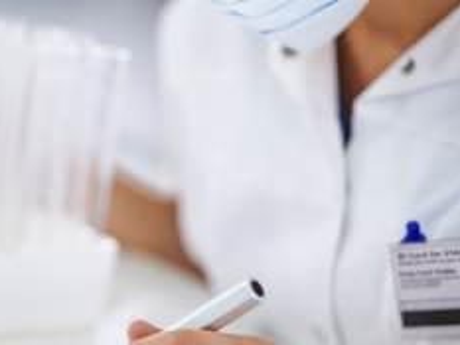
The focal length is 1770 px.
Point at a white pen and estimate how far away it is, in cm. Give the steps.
Pixel: (224, 308)
Edge pixels: (166, 330), (263, 290)
Span in pixels = √((263 − 166)² + (330 − 290)²) = 105 px
Physical span ≈ 4.9 cm
Depth = focal length × physical span ÷ span in pixels = 1770 × 4.9 ÷ 105 = 82.6 cm
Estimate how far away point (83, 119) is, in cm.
104.8
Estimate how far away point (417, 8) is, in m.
0.92
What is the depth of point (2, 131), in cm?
103.7
